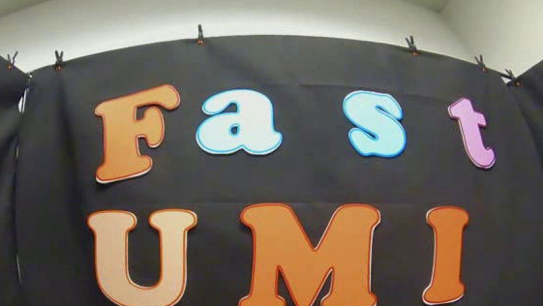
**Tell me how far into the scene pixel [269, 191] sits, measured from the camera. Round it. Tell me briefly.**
The camera is separated from pixel [269, 191] by 78 centimetres.

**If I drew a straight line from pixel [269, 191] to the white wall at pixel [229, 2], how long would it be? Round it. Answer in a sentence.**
Taking depth into account, pixel [269, 191] and the white wall at pixel [229, 2] are 103 centimetres apart.

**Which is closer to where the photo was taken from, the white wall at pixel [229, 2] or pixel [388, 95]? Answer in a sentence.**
The nearer to the camera, of the white wall at pixel [229, 2] and pixel [388, 95], is pixel [388, 95].

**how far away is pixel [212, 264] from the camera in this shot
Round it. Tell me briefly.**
Looking through the camera, pixel [212, 264] is about 70 centimetres away.

